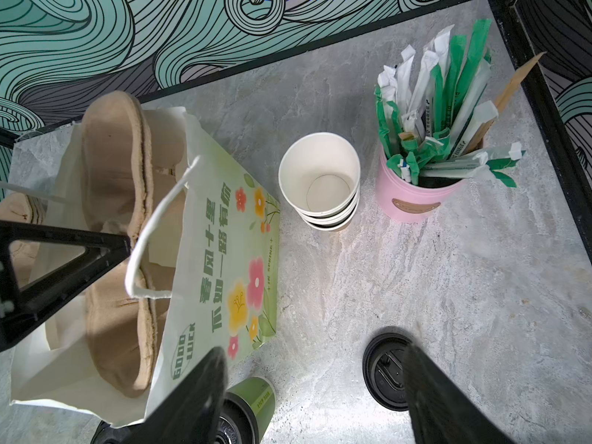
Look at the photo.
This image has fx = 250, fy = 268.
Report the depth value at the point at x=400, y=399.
Approximately 7.7 cm.
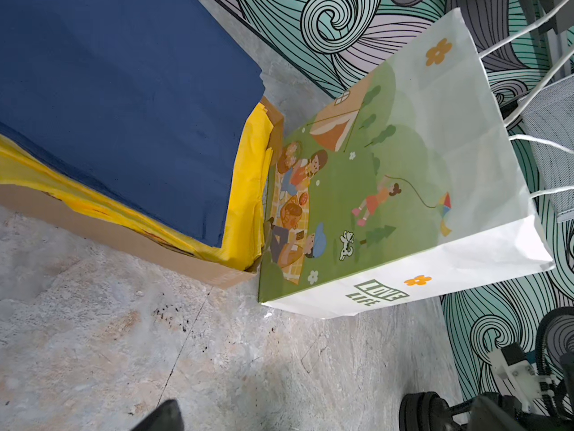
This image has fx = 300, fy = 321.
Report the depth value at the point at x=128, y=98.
Approximately 26.6 cm.
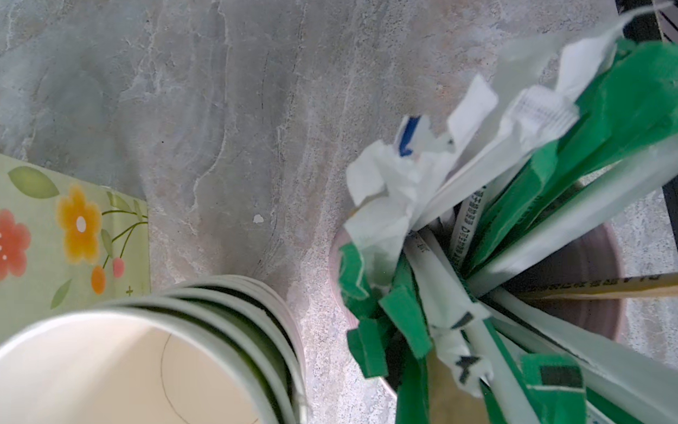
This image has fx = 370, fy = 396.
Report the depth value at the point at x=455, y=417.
Approximately 8.8 cm.
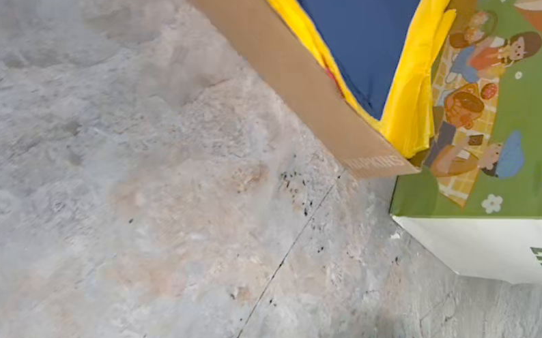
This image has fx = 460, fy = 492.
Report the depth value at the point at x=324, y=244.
Approximately 31.2 cm.
